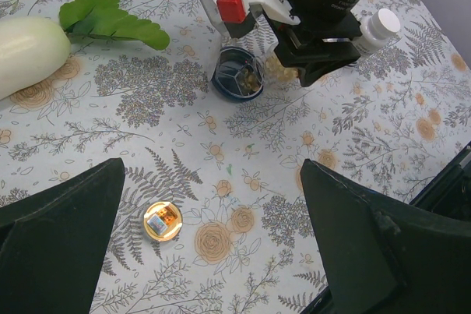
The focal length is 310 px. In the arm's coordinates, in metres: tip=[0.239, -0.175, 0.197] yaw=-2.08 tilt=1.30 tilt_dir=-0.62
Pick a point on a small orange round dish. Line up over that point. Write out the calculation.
Small orange round dish: pixel (163, 221)
Where the gripper would land: (150, 211)
Error right in the picture ≈ 0.012 m
Error up in the picture ≈ -0.008 m
Picture right, in the arm's axes = (cos(yaw), sin(yaw)) = (cos(-2.08), sin(-2.08)) = (-0.487, -0.873)
Picture up, in the arm's axes = (-sin(yaw), cos(yaw)) = (0.873, -0.487)
Move = error right × picture right + error up × picture up = 0.012 × (-0.487, -0.873) + (-0.008) × (0.873, -0.487) = (-0.013, -0.007) m
New position = tip + move = (0.239, -0.175) + (-0.013, -0.007) = (0.226, -0.182) m
Distance to move = √((-0.013)² + (-0.007)²) = 0.015 m
Lined up already (within 0.02 m)? 0.015 < 0.02, so yes
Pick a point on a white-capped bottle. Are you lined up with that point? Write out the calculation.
White-capped bottle: pixel (379, 24)
Where the gripper would land: (150, 211)
Error right in the picture ≈ 0.264 m
Error up in the picture ≈ 0.243 m
Picture right, in the arm's axes = (cos(yaw), sin(yaw)) = (cos(-2.08), sin(-2.08)) = (-0.487, -0.873)
Picture up, in the arm's axes = (-sin(yaw), cos(yaw)) = (0.873, -0.487)
Move = error right × picture right + error up × picture up = 0.264 × (-0.487, -0.873) + 0.243 × (0.873, -0.487) = (0.084, -0.349) m
New position = tip + move = (0.239, -0.175) + (0.084, -0.349) = (0.323, -0.524) m
Distance to move = √(0.084² + (-0.349)²) = 0.359 m
Lined up (within 0.02 m)? 0.359 ≥ 0.02, so no
